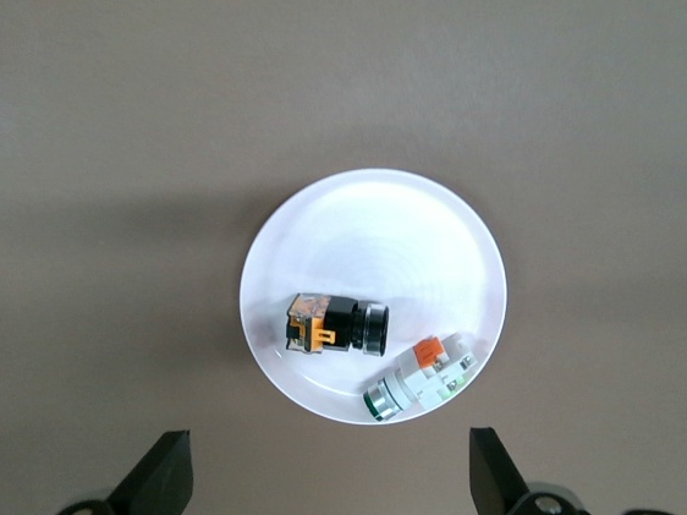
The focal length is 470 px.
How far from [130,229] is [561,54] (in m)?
0.314

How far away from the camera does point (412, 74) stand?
0.310 metres

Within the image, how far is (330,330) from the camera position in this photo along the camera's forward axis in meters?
0.308

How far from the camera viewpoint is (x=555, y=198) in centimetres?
32.8

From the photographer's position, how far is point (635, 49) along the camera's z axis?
12.07 inches

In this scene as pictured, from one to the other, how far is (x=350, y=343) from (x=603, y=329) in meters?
0.195

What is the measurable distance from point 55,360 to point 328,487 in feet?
0.751

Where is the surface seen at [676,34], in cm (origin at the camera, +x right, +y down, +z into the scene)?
(22.1, -14.7, 30.5)

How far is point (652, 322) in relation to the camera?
13.71 inches

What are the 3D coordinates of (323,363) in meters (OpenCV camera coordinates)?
(-0.015, 0.079, 0.350)

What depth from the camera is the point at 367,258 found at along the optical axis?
13.19 inches

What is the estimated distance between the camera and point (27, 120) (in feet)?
1.036

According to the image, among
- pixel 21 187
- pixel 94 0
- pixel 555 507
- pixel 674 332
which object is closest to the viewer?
pixel 555 507

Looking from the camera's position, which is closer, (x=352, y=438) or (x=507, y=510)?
(x=507, y=510)

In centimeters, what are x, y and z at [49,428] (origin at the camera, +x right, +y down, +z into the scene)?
(-22.4, 13.1, 36.4)

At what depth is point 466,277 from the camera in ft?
1.102

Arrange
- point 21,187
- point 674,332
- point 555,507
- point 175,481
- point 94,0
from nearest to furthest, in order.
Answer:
point 555,507, point 175,481, point 94,0, point 21,187, point 674,332

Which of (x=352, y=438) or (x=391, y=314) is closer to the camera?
(x=391, y=314)

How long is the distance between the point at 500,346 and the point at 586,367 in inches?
2.81

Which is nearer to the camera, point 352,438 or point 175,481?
point 175,481

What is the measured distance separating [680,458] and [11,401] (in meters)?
0.530

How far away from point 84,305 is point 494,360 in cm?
30.3

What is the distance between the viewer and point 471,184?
0.326 m
